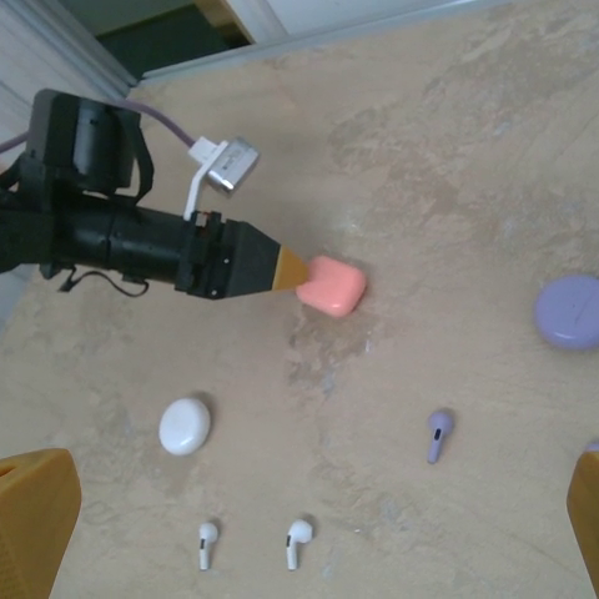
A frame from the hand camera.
Which is the closer one to the gripper tips, the white case at (186,426) or the purple case at (578,311)? Tell me briefly. -> It would be the purple case.
